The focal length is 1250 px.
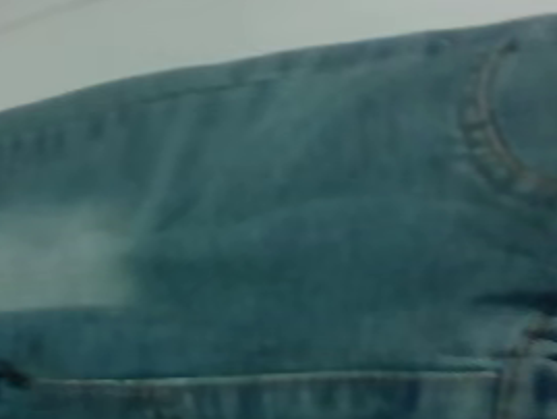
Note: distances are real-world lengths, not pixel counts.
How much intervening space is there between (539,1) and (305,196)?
0.11 metres

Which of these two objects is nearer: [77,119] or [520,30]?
[520,30]

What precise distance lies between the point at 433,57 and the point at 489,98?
0.04 meters

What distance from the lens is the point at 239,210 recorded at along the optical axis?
475 millimetres

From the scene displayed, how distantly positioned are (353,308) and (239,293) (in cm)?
5.9

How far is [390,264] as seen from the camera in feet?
1.27

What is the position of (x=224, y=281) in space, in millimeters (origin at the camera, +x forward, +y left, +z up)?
(447, 19, -25)

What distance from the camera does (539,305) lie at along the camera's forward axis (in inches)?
13.21

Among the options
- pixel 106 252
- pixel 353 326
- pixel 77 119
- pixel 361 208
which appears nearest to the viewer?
pixel 353 326

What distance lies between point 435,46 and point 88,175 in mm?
190

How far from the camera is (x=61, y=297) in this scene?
1.695 feet

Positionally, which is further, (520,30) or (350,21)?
(350,21)

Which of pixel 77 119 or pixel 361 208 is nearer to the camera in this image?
pixel 361 208

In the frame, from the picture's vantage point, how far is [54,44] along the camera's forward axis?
710 mm

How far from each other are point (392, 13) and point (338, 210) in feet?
0.42

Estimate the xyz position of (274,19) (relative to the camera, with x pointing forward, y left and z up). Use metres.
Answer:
(0.575, 0.002, 0.085)

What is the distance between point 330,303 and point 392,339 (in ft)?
0.19

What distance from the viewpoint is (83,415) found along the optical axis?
1.428 ft

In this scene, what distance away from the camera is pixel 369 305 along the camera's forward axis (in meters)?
0.39

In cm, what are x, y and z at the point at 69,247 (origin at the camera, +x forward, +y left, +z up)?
(54.1, 9.1, -1.6)

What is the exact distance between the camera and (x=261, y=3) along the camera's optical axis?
59.3cm

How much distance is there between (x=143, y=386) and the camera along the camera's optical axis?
1.358 feet

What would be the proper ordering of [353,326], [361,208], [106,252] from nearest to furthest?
1. [353,326]
2. [361,208]
3. [106,252]
